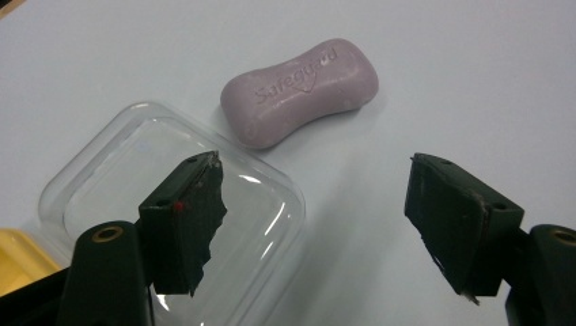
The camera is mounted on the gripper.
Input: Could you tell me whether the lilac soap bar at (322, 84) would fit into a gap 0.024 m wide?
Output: No.
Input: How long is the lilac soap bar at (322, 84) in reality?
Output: 0.09 m.
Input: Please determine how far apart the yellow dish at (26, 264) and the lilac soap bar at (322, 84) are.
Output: 0.17 m.
